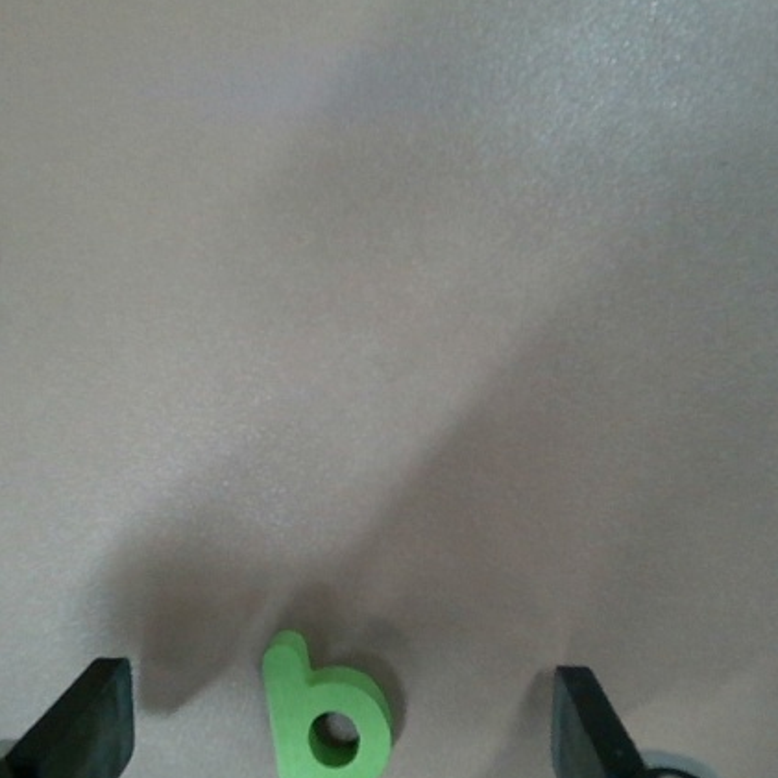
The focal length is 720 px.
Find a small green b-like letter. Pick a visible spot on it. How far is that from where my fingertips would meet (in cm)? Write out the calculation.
Where the fingertips would meet: pixel (343, 700), depth: about 16.4 cm
Small green b-like letter: pixel (302, 693), depth: about 14.4 cm
Ahead = object depth - fingertip depth = 14.4 - 16.4 = -2.0 cm
Right of the fingertips: about -0.7 cm
Down from the fingertips: about -0.9 cm
Straight-line distance = sqrt(ahead^2 + right^2 + down^2) = sqrt((-2.0)^2 + (-0.7)^2 + (-0.9)^2) = 2.3 cm
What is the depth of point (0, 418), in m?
0.152
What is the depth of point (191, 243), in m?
0.147
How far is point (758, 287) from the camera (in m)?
0.142
